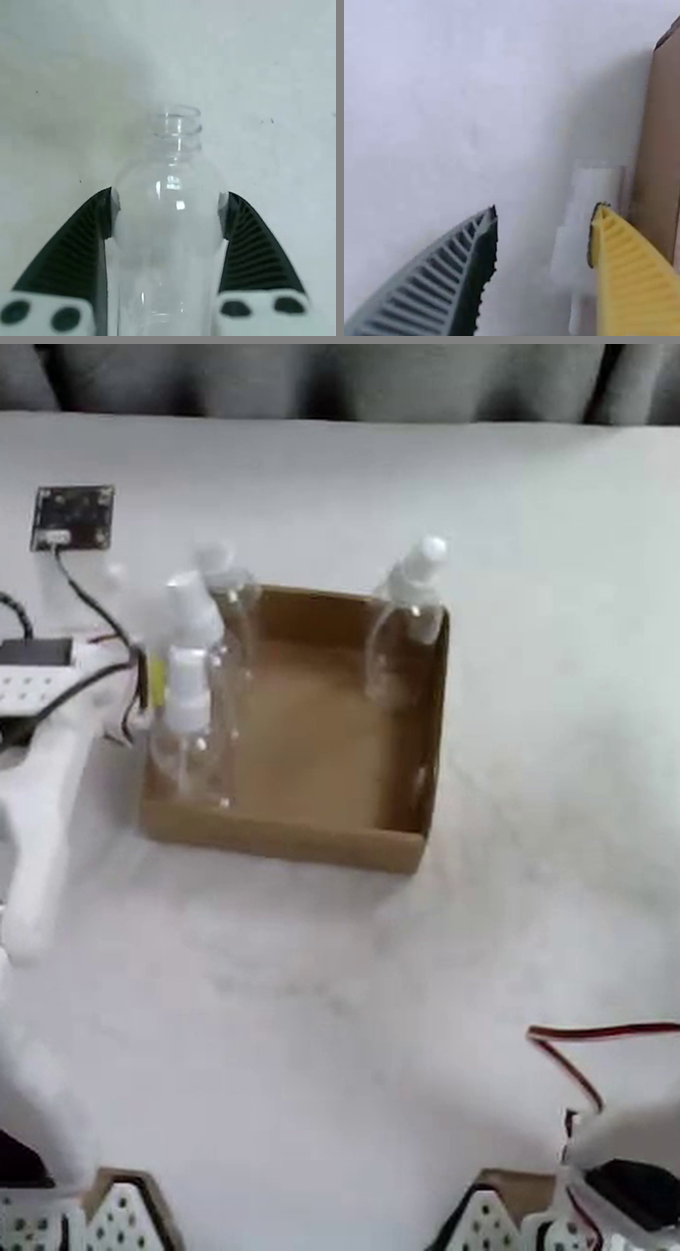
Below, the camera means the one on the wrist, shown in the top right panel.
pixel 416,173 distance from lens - 0.159 m
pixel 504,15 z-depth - 0.164 m
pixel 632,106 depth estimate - 0.163 m
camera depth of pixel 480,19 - 0.164 m
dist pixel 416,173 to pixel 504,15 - 0.072 m
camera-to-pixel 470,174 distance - 0.159 m
